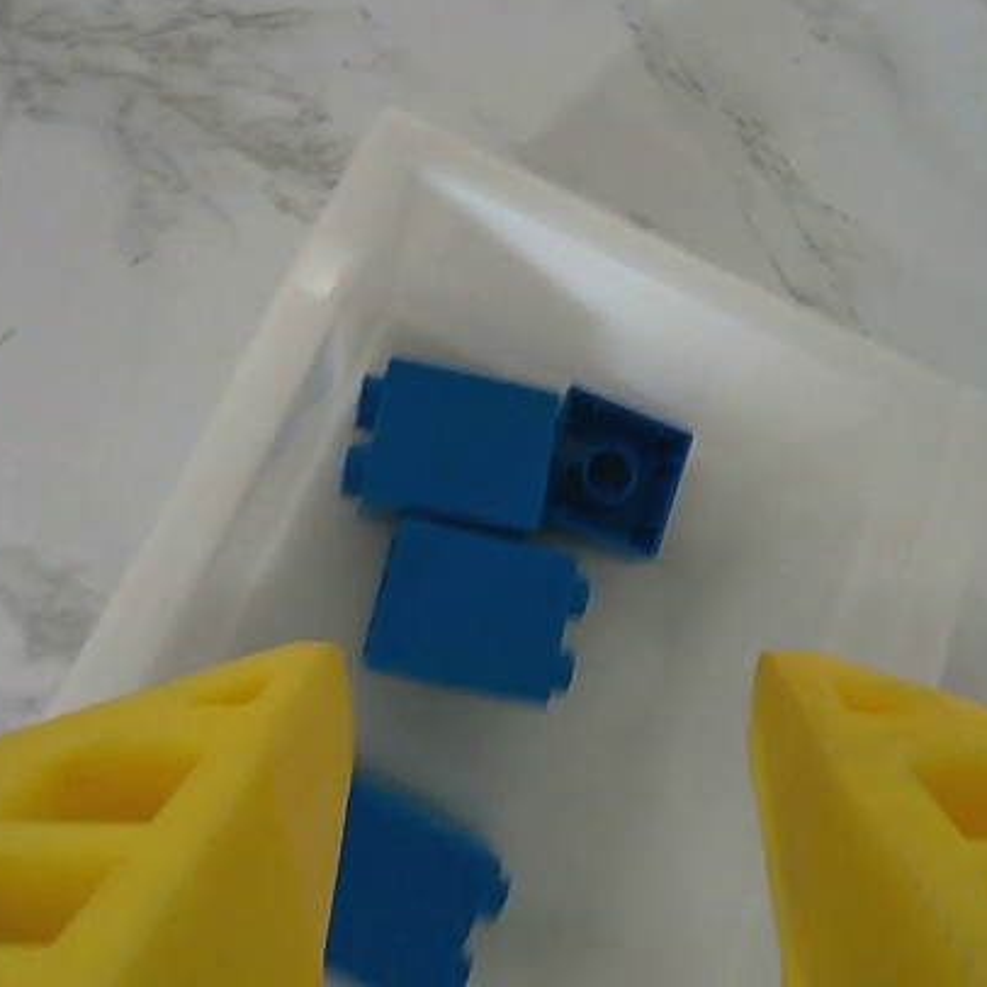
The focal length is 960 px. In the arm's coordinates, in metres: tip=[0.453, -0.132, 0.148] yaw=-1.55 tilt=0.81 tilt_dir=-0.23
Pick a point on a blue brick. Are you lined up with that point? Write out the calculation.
Blue brick: pixel (475, 608)
Spot straight below the gripper: (426, 670)
Offset right in the image: about 0.009 m
Offset up in the image: about 0.013 m
Image right, in the arm's axes = (cos(yaw), sin(yaw)) = (cos(-1.55), sin(-1.55)) = (0.021, -1.000)
Image up, in the arm's axes = (-sin(yaw), cos(yaw)) = (1.000, 0.021)
Move = offset right * image right + offset up * image up = 0.009 * (0.021, -1.000) + 0.013 * (1.000, 0.021) = (0.013, -0.009) m
New position = tip + move = (0.453, -0.132) + (0.013, -0.009) = (0.466, -0.141) m
Length of the move = sqrt(0.013^2 + (-0.009)^2) = 0.016 m
Lined up (within 0.02 m)? 0.016 < 0.02, so yes
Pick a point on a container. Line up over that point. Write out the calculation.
Container: pixel (873, 514)
Spot straight below the gripper: (426, 670)
Offset right in the image: about 0.075 m
Offset up in the image: about 0.029 m
Image right, in the arm's axes = (cos(yaw), sin(yaw)) = (cos(-1.55), sin(-1.55)) = (0.021, -1.000)
Image up, in the arm's axes = (-sin(yaw), cos(yaw)) = (1.000, 0.021)
Move = offset right * image right + offset up * image up = 0.075 * (0.021, -1.000) + 0.029 * (1.000, 0.021) = (0.031, -0.074) m
New position = tip + move = (0.453, -0.132) + (0.031, -0.074) = (0.484, -0.206) m
Length of the move = sqrt(0.031^2 + (-0.074)^2) = 0.080 m
Lined up to begin with (within 0.02 m)? 0.080 >= 0.02, so no
